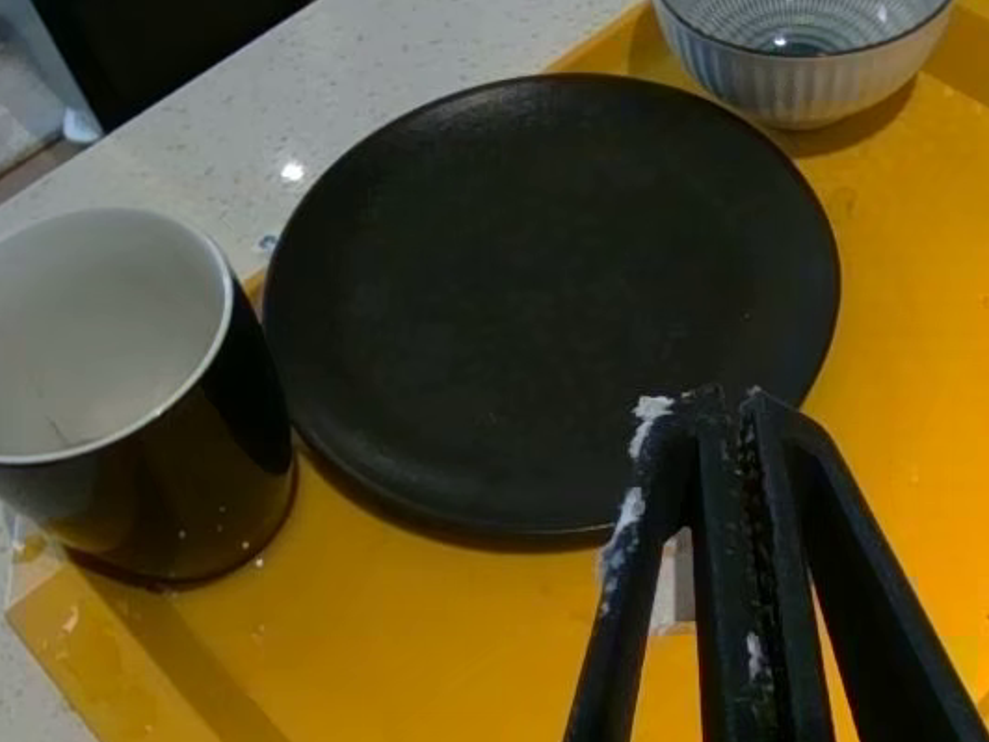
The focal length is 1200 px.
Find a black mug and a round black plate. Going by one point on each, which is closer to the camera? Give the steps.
Black mug: pixel (88, 367), depth ≈ 37.5 cm
Round black plate: pixel (558, 251), depth ≈ 44.4 cm
Compare the depths: 37.5 < 44.4
Closer: black mug
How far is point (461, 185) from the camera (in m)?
0.457
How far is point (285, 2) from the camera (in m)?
1.876
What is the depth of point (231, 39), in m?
1.857
